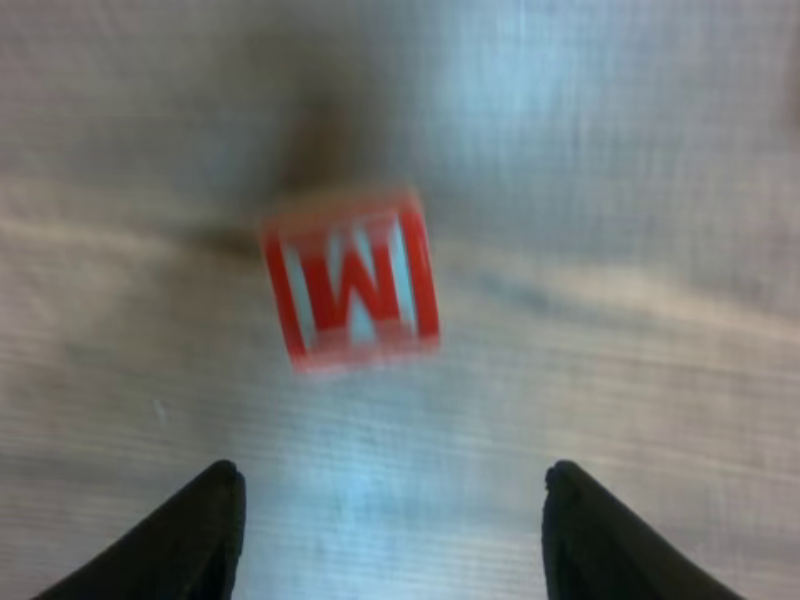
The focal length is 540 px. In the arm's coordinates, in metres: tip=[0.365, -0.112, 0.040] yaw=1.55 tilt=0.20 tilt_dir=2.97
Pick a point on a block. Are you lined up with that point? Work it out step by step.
Block: pixel (345, 250)
Going straight down, the gripper lands at: (377, 383)
Error right in the picture ≈ -0.006 m
Error up in the picture ≈ 0.040 m
Picture right, in the arm's axes = (cos(yaw), sin(yaw)) = (cos(1.55), sin(1.55)) = (0.021, 1.000)
Picture up, in the arm's axes = (-sin(yaw), cos(yaw)) = (-1.000, 0.021)
Move = error right × picture right + error up × picture up = -0.006 × (0.021, 1.000) + 0.040 × (-1.000, 0.021) = (-0.040, -0.005) m
Target = tip + move = (0.365, -0.112) + (-0.040, -0.005) = (0.325, -0.117) m
Distance to move = √((-0.040)² + (-0.005)²) = 0.040 m
Lined up (within 0.02 m)? 0.040 ≥ 0.02, so no
